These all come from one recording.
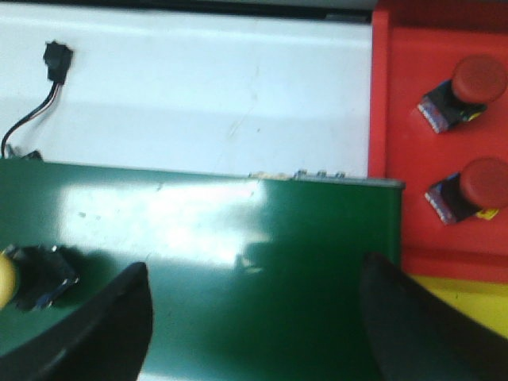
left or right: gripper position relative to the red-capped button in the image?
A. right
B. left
B.
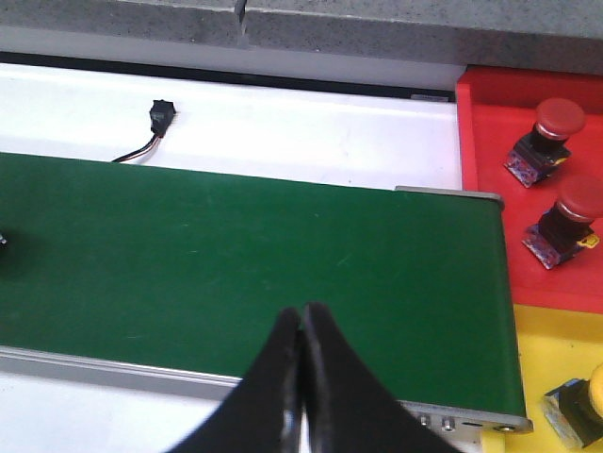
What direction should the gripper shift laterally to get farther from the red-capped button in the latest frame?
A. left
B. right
A.
